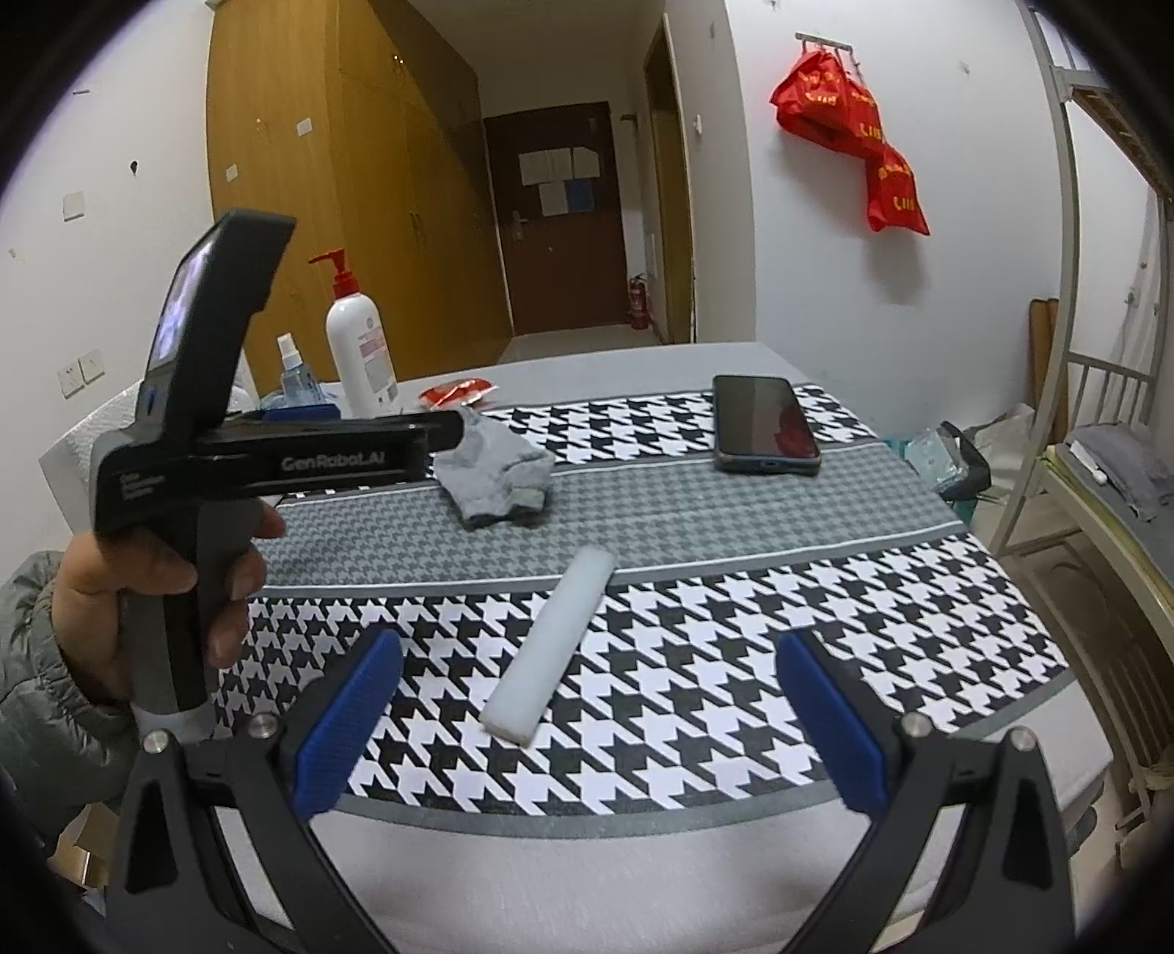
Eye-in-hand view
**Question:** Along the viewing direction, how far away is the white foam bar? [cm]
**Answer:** 18.7 cm

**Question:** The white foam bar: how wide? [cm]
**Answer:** 2.2 cm

